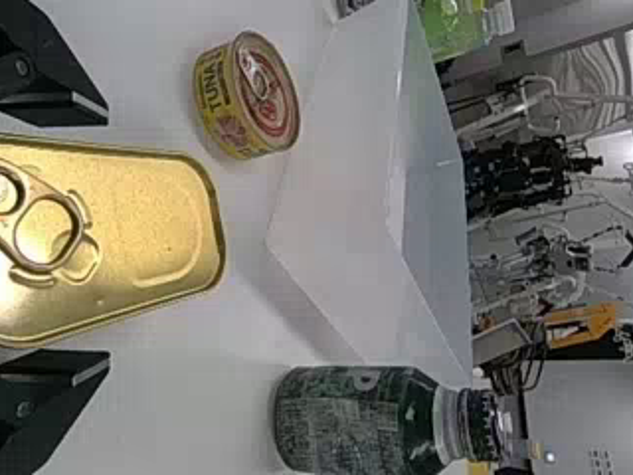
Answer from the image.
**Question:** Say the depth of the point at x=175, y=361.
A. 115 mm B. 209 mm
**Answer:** B

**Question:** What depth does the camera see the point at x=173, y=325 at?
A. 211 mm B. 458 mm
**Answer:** A

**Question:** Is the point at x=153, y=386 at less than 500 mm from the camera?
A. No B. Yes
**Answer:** B

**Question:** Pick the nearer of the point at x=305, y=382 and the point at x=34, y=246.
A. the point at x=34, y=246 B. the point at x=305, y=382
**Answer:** A

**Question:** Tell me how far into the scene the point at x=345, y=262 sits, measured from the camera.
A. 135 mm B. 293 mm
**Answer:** B

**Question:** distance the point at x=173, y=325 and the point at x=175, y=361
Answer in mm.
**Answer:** 17 mm.

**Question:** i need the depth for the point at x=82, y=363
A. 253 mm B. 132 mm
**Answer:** B

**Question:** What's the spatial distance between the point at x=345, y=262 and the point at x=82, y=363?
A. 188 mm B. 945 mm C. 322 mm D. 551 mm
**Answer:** A

